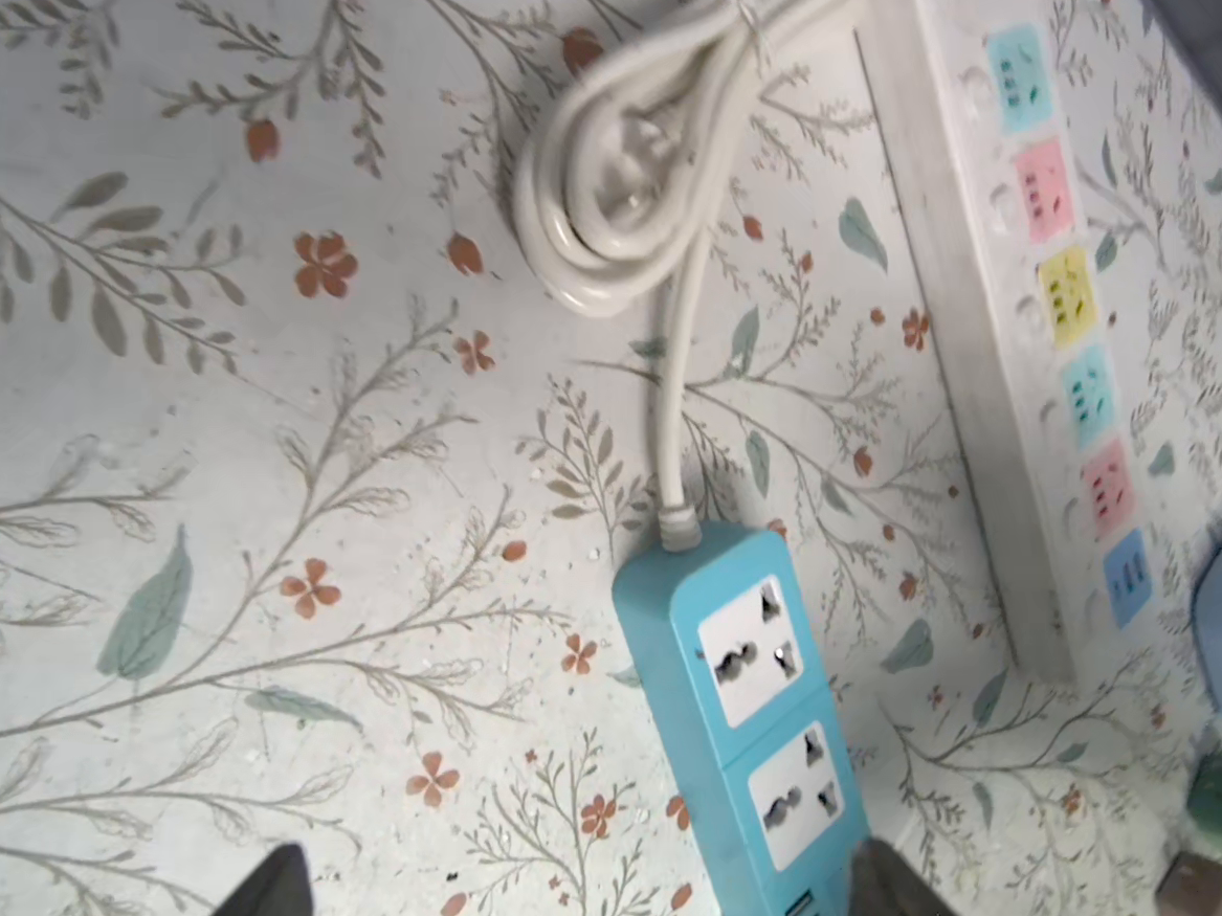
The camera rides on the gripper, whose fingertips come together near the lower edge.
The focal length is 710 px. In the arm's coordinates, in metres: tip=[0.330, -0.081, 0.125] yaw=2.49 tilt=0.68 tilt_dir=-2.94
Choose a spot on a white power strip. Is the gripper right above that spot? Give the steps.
White power strip: at (950, 32)
Where the gripper would land: (376, 690)
Error right in the image ≈ 0.197 m
Error up in the image ≈ 0.210 m
Image right, in the arm's axes = (cos(yaw), sin(yaw)) = (cos(2.49), sin(2.49)) = (-0.795, 0.606)
Image up, in the arm's axes = (-sin(yaw), cos(yaw)) = (-0.606, -0.795)
Move = error right × image right + error up × image up = 0.197 × (-0.795, 0.606) + 0.210 × (-0.606, -0.795) = (-0.284, -0.048) m
Goal = tip + move = (0.330, -0.081) + (-0.284, -0.048) = (0.046, -0.129) m
Distance to move = √((-0.284)² + (-0.048)²) = 0.288 m
Lined up (within 0.02 m)? 0.288 ≥ 0.02, so no
